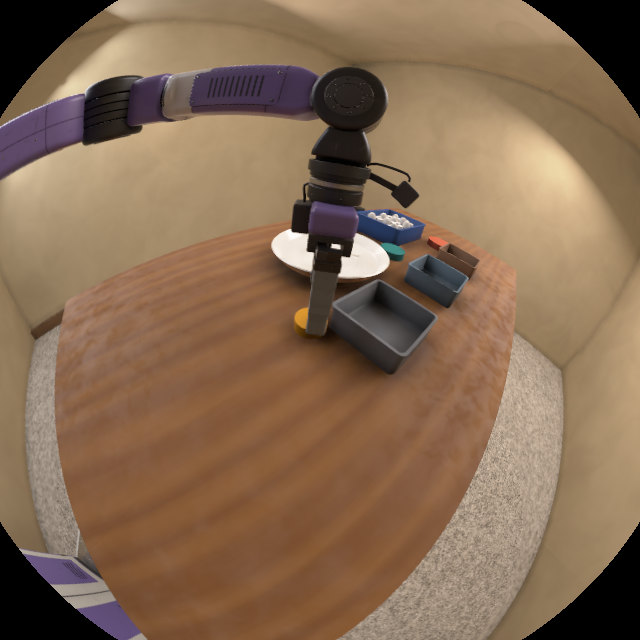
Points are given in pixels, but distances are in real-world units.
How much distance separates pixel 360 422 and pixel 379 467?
0.056m

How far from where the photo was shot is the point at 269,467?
0.609 ft

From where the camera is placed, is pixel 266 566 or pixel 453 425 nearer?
pixel 266 566

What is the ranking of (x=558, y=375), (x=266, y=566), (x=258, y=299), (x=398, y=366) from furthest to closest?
(x=558, y=375) > (x=258, y=299) > (x=398, y=366) > (x=266, y=566)

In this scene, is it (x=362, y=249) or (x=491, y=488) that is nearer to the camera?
(x=362, y=249)

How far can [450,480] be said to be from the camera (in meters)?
0.181

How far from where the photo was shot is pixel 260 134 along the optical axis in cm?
161.3

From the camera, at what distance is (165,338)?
28.1 cm

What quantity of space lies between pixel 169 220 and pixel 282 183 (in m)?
1.249

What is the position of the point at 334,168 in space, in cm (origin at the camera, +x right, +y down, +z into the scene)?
(1.4, -14.6, 18.6)

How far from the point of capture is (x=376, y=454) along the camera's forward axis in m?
0.207

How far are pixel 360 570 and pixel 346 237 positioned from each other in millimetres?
323

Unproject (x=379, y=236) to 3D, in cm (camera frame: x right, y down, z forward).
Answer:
(17.7, -24.8, 63.2)

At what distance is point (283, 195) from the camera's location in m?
2.267

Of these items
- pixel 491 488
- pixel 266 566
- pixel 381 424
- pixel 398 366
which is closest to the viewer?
pixel 266 566

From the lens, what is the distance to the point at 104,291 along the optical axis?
336 mm

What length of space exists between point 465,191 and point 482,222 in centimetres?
33.3

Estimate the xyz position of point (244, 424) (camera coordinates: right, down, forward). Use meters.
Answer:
(-0.080, 0.111, 0.216)

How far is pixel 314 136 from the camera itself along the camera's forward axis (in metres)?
1.991

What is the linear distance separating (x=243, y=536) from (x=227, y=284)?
38.3 centimetres

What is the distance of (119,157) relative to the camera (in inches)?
35.56

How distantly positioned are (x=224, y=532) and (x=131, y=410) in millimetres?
175

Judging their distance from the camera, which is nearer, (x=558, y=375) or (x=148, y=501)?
(x=148, y=501)
